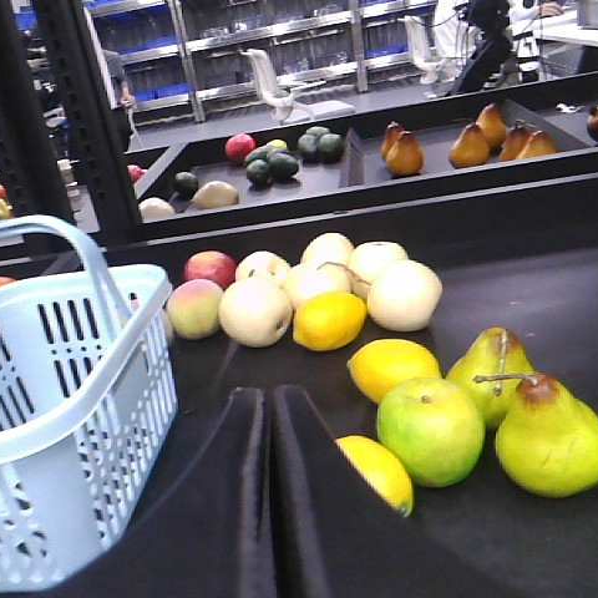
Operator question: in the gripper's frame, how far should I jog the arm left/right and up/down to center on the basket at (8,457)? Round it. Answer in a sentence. Go 15 centimetres left and 16 centimetres down.
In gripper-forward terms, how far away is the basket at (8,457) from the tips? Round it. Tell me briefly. About 21 centimetres, forward only.
